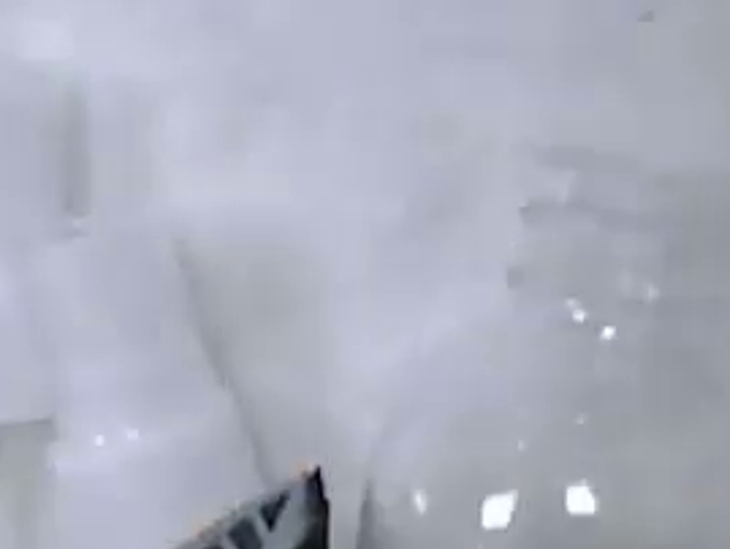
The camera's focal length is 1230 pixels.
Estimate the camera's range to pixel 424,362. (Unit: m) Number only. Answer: 0.145
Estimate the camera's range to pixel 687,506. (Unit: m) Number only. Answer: 0.130
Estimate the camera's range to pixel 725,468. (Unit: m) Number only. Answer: 0.132
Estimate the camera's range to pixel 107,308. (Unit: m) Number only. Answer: 0.146
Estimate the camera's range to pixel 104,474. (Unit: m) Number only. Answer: 0.149
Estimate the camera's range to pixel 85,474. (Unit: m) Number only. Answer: 0.152
